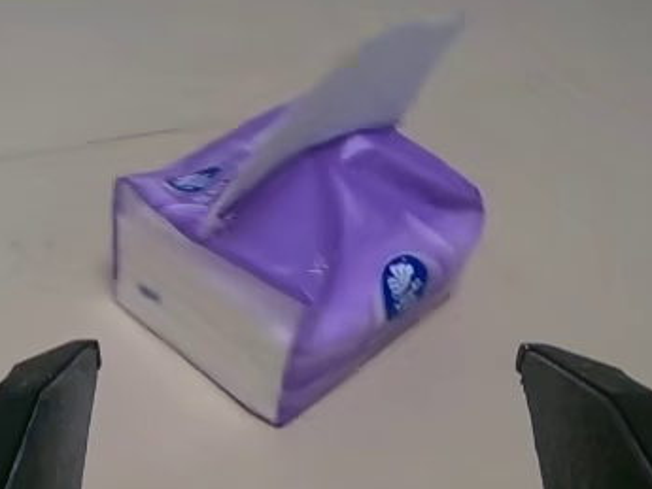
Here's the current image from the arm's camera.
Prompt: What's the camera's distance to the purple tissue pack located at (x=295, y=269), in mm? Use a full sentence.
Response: The distance from the camera to the purple tissue pack located at (x=295, y=269) is 235 millimeters.

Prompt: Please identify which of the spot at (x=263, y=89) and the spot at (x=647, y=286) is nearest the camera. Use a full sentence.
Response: Weighing the spot at (x=263, y=89) against the spot at (x=647, y=286) for camera distance, the nearer is the spot at (x=647, y=286).

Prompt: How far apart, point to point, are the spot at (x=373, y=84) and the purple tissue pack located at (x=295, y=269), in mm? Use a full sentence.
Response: The segment joining the spot at (x=373, y=84) and the purple tissue pack located at (x=295, y=269) has a length of 70 millimeters.

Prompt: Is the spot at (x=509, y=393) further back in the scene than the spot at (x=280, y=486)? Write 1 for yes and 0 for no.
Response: 1

